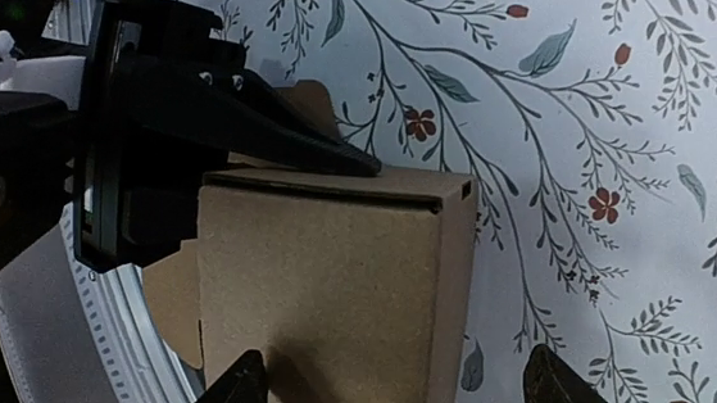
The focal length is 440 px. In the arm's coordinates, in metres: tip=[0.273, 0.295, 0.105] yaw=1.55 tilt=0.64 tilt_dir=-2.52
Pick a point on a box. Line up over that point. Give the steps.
Box: pixel (339, 276)
Going straight down, the gripper lands at: (395, 372)
Gap right in the picture ~ -0.010 m
Gap up in the picture ~ 0.025 m
Picture right, in the arm's axes = (cos(yaw), sin(yaw)) = (cos(1.55), sin(1.55)) = (0.021, 1.000)
Picture up, in the arm's axes = (-sin(yaw), cos(yaw)) = (-1.000, 0.021)
Move = gap right * picture right + gap up * picture up = -0.010 * (0.021, 1.000) + 0.025 * (-1.000, 0.021) = (-0.025, -0.009) m
Goal = tip + move = (0.273, 0.295) + (-0.025, -0.009) = (0.248, 0.286) m
Distance to move = sqrt((-0.025)**2 + (-0.009)**2) = 0.027 m
Already lined up (within 0.02 m)? 0.027 >= 0.02, so no
